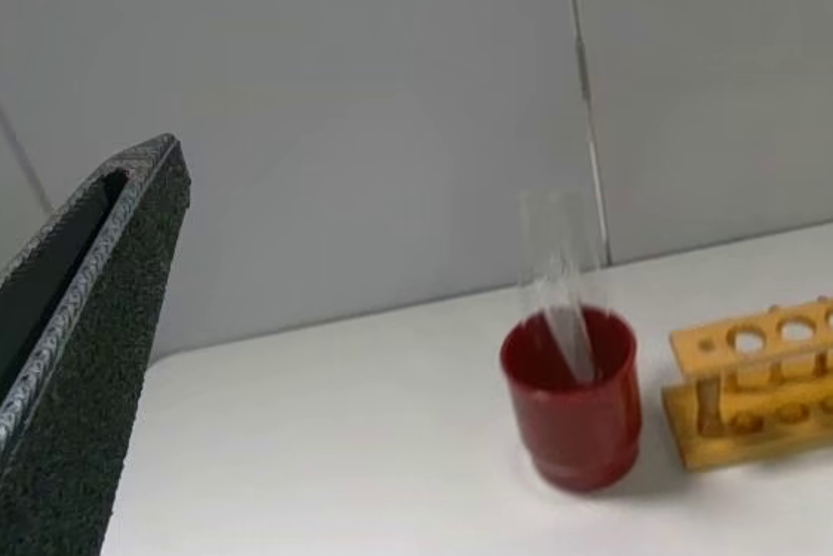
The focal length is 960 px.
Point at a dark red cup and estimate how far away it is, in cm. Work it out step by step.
Position in the image: (580, 420)
Edge pixels: (515, 409), (638, 391)
Apparent size = √((638 − 515)² + (409 − 391)²) = 124 px
Actual size ≈ 7.3 cm
Distance = focal length × actual size / apparent size = 960 × 7.3 / 124 = 56.5 cm
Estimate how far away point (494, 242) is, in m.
0.755
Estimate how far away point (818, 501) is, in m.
0.550
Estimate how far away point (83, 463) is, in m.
0.091
